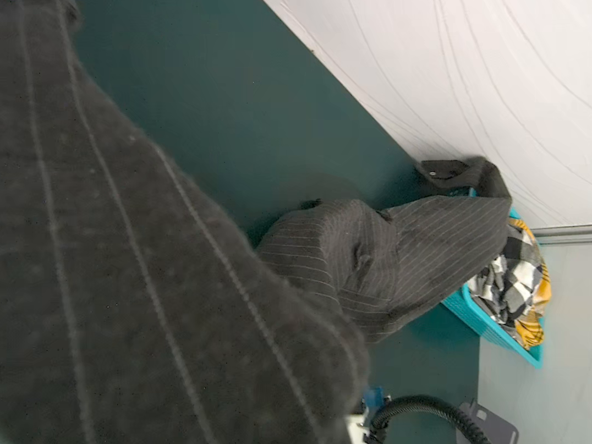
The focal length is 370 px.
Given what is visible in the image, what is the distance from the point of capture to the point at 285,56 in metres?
0.527

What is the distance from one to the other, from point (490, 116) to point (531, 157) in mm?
128

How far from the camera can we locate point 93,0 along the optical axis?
14.14 inches

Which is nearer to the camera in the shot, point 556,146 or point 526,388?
point 556,146

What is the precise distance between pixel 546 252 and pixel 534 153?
312 millimetres

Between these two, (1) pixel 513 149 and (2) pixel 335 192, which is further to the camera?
(1) pixel 513 149

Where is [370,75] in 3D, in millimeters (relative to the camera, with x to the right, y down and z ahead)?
(125, -232, 597)

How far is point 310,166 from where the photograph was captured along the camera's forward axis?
0.542 m

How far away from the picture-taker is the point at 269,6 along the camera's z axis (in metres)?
0.514

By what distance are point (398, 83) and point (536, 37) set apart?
20.3 cm

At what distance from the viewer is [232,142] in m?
0.456

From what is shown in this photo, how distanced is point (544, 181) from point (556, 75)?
0.897 ft

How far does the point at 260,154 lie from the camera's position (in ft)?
1.587

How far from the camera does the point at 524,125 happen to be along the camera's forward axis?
59.2 centimetres

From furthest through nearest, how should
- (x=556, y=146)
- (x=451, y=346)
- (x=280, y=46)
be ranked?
(x=451, y=346) > (x=556, y=146) > (x=280, y=46)

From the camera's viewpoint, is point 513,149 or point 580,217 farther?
point 580,217

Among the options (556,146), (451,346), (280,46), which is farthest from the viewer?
(451,346)

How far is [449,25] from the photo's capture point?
18.50 inches

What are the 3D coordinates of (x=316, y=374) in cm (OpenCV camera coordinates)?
(0.7, 4.9, 13.6)

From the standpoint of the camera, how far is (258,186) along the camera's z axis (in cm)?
47.8

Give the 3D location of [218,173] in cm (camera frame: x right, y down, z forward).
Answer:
(-9.2, -5.7, 44.0)

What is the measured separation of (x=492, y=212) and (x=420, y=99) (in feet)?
0.692

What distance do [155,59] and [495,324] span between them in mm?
657
